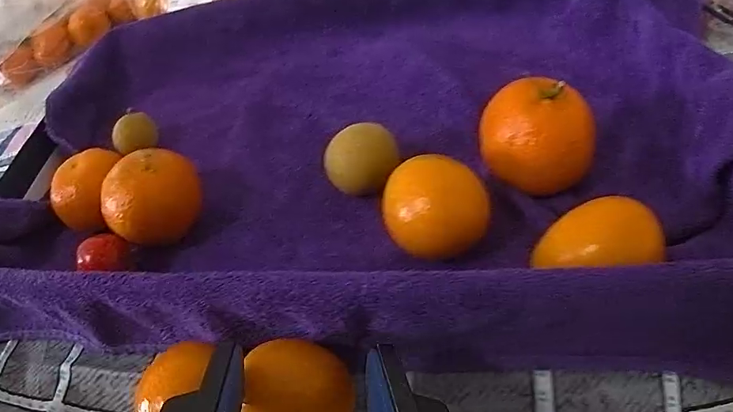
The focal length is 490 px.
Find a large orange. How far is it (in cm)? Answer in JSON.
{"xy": [150, 197], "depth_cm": 17.6}
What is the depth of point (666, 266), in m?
0.098
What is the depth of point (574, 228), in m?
0.122
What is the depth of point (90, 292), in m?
0.150
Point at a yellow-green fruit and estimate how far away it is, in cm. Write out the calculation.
Position in the image: (361, 154)
Endpoints: (339, 189), (382, 126)
Size in pixels = sqrt((382 - 339)^2 + (189 - 126)^2) = 76 px
Real size ≈ 2.8 cm
Depth = focal length * real size / size in pixels = 490 * 2.8 / 76 = 18.1 cm
